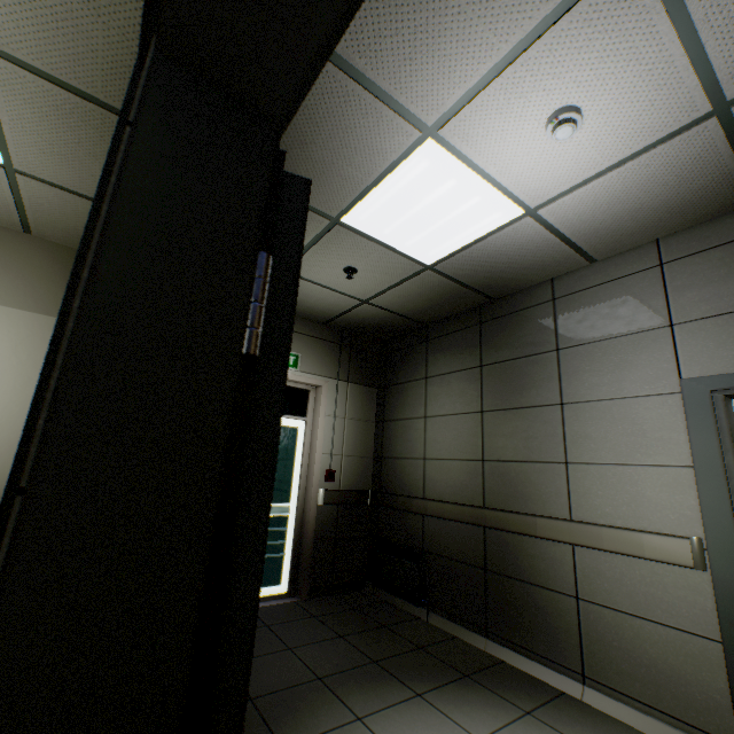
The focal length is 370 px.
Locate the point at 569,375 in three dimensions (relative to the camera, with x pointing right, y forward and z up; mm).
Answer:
(1728, 3133, -73)

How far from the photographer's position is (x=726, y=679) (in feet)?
6.80

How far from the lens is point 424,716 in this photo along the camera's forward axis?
7.55ft

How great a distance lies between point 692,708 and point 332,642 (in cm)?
247

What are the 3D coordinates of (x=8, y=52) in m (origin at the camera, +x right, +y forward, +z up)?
(-1.72, 1.76, 1.51)

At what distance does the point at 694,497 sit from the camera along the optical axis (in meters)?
2.34

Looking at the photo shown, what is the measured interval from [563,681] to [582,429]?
1.85 metres

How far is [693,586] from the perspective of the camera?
226 centimetres

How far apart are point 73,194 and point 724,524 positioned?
16.0 feet

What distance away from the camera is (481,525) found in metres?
3.46

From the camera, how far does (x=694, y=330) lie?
251cm

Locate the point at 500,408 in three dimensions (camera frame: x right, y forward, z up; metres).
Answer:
(1.31, 3.61, -0.41)

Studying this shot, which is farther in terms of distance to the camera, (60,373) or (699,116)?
(699,116)

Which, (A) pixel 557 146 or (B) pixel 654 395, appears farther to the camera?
(B) pixel 654 395

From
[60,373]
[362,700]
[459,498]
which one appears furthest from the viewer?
[459,498]

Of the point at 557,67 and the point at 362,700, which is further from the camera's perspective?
the point at 362,700

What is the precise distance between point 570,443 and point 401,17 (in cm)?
298

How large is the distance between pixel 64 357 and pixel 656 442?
3.23 metres

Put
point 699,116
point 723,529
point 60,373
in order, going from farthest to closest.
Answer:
point 723,529, point 699,116, point 60,373

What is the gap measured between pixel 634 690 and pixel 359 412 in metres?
3.58

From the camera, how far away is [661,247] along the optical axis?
109 inches

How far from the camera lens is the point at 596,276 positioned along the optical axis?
3.12m

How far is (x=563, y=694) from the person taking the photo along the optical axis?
2.64m
